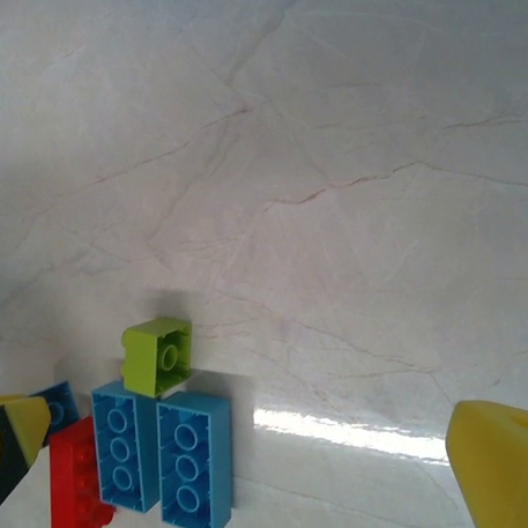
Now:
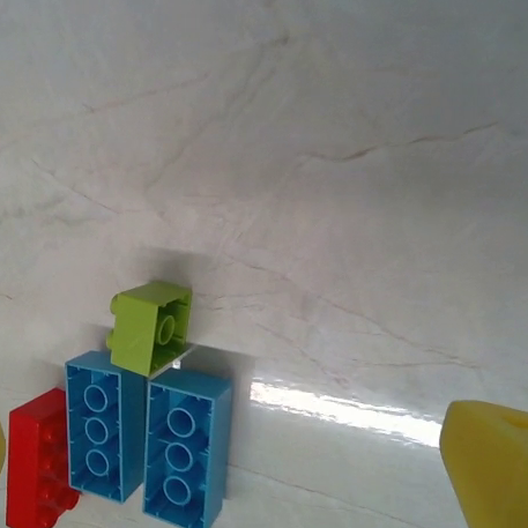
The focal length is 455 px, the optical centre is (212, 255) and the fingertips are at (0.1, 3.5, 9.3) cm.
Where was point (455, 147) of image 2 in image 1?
[387, 184]
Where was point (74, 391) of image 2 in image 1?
[100, 415]
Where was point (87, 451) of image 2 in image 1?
[113, 468]
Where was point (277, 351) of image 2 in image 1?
[265, 371]
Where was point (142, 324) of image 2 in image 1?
[146, 353]
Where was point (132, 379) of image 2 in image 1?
[144, 402]
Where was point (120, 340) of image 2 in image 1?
[130, 368]
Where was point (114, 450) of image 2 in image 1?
[135, 465]
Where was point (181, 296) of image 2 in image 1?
[181, 327]
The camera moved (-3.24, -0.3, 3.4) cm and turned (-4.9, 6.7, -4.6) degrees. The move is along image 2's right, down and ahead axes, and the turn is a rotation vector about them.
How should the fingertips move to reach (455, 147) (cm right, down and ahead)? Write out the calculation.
In image 1: (387, 184)
Lens distortion: small
Without the rotation = (387, 184) rotated by (4.9, -6.7, 4.6) degrees = (337, 159)
Disparity in x = 337 - 455 = -118 px
Pixels from centre = 337 - 212 = 125 px
Depth = (focal length · move right - pixels from centre · move ahead) / disparity = (455 · (-3.24) - 125 · 3.4) / (-118) = (-1474.2 - 425) / (-118) = -1899.2 / (-118) = 16.1 cm
Right of the camera = (x - centre x) · depth / focal length = (455 - 212) · 16.1 / 455 = 8.6 cm
Down from the camera = (y - centre y) · depth / focal length = (147 - 255) · 16.1 / 455 = -3.8 cm
From the fingertips = (right, down, depth) - fingertips = (8.6, -3.8, 16.1) - (0.1, 3.5, 9.3) = (8.5, -7.3, 6.8) cm
Between the fingers? no
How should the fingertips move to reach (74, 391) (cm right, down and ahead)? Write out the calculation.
In image 1: (100, 415)
Lens distortion: small
Without the rotation = (100, 415) rotated by (4.9, -6.7, 4.6) degrees = (34, 366)
Disparity in x = 34 - 74 = -40 px
Pixels from centre = 34 - 212 = -178 px
Depth = (focal length · move right - pixels from centre · move ahead) / disparity = (455 · (-3.24) - (-178) · 3.4) / (-40) = (-1474.2 - (-605.2)) / (-40) = -869 / (-40) = 21.7 cm
Right of the camera = (x - centre x) · depth / focal length = (74 - 212) · 21.7 / 455 = -6.6 cm
Down from the camera = (y - centre y) · depth / focal length = (391 - 255) · 21.7 / 455 = 6.5 cm
From the fingertips = (right, down, depth) - fingertips = (-6.6, 6.5, 21.7) - (0.1, 3.5, 9.3) = (-6.7, 3.0, 12.4) cm
Between the fingers? no
